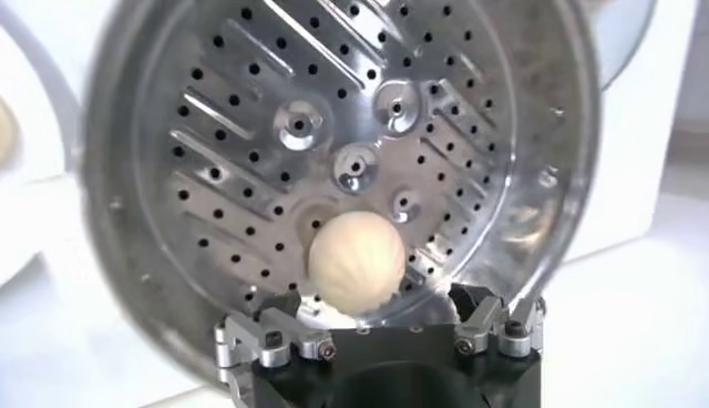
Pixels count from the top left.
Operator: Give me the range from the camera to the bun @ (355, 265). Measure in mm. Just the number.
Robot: 234
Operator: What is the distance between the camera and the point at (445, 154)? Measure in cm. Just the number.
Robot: 28.3
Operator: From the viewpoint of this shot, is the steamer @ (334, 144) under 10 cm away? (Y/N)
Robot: N
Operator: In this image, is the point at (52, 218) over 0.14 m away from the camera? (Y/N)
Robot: Y
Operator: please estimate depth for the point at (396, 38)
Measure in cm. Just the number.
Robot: 24.2
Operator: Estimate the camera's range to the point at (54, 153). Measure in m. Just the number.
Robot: 0.304
